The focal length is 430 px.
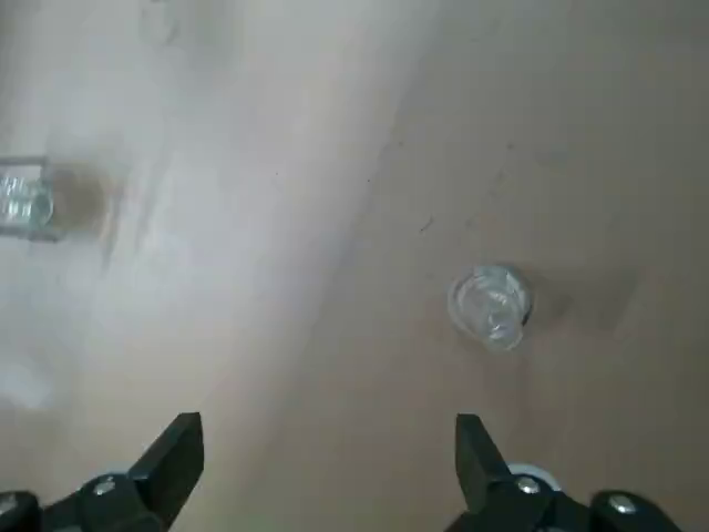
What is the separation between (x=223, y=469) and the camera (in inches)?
23.17

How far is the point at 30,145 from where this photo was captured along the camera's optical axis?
0.60 meters

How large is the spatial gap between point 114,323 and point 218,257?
0.19 meters

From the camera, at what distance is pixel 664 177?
1.480 feet

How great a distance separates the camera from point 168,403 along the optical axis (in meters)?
0.60

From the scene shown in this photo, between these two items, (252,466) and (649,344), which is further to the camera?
(252,466)

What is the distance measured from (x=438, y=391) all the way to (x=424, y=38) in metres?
0.41

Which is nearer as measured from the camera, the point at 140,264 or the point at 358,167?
the point at 358,167

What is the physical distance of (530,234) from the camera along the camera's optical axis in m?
0.48

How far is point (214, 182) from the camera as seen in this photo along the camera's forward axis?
0.55m

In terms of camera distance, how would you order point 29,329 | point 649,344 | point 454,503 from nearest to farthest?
1. point 649,344
2. point 454,503
3. point 29,329

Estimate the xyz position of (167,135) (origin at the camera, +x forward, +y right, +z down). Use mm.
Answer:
(558, -246, -173)

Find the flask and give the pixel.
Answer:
(491, 305)

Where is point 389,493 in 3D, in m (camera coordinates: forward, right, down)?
(0.545, 0.043, 0.288)

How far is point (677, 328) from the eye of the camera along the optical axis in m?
0.46

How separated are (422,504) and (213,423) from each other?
296 mm

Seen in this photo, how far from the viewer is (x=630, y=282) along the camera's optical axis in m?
0.47

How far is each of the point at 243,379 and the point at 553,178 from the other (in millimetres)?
454
